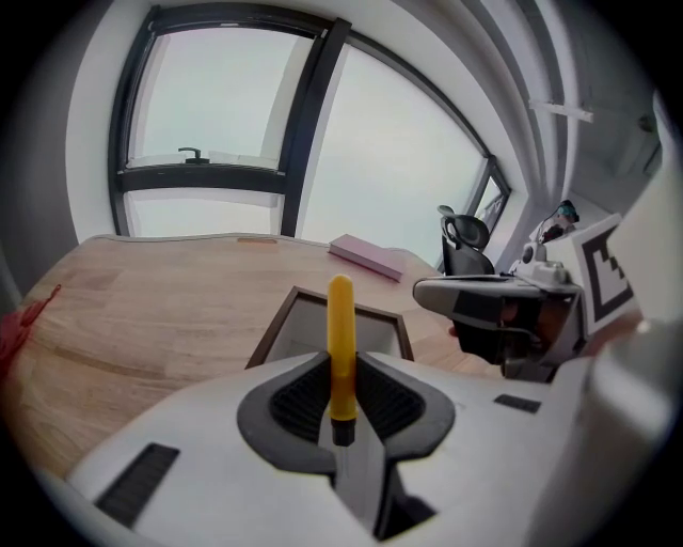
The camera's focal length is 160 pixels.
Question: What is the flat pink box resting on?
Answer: On the wooden table

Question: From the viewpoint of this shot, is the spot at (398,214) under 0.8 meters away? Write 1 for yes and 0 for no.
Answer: 0

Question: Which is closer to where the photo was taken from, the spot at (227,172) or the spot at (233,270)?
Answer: Between the spot at (227,172) and the spot at (233,270), the lens is nearest to the spot at (233,270).

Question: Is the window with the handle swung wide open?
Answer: No, the window with the handle looks closed.

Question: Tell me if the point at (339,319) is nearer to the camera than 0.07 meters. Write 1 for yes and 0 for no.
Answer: 0

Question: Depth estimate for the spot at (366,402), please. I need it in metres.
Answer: The estimated depth of the spot at (366,402) from the camera is 0.083 meters.

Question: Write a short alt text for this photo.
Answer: A gripper holds a yellow, pen-like object above a wooden table by large windows.

